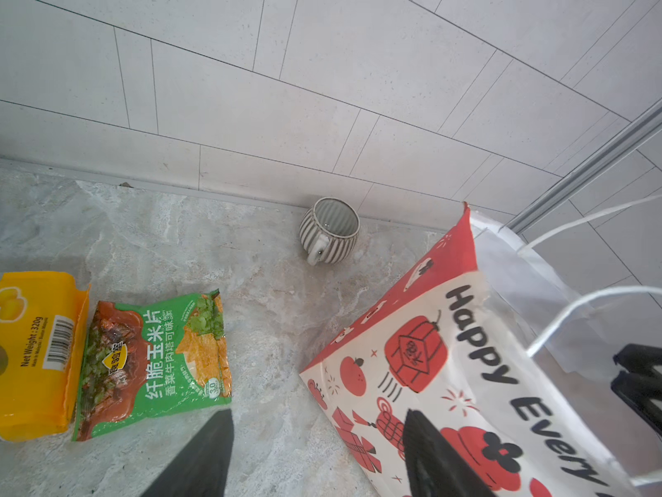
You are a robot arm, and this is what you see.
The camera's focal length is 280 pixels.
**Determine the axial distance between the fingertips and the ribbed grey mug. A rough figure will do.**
42 centimeters

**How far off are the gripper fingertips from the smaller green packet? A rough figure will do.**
28 centimeters

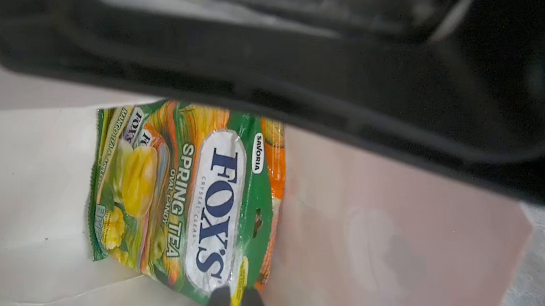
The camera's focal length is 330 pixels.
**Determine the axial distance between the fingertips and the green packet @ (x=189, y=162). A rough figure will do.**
12 centimeters

